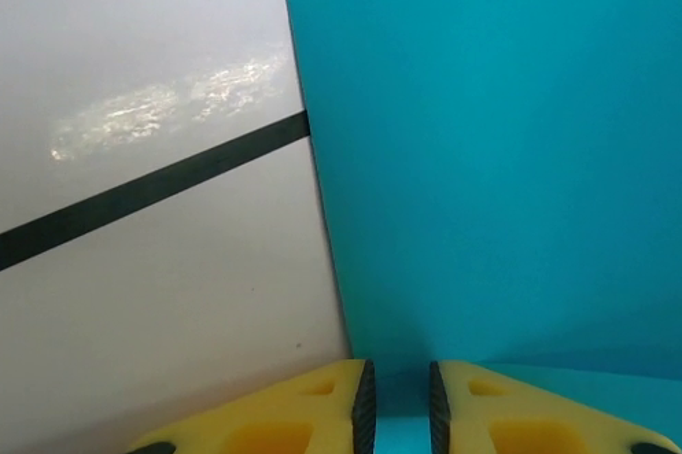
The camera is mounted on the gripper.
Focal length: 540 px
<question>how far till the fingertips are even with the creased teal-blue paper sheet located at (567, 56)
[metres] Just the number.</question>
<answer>0.027</answer>
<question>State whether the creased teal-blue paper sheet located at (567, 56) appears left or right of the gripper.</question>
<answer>right</answer>
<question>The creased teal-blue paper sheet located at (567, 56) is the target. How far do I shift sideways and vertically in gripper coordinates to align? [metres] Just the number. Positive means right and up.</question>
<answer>[0.029, 0.050]</answer>
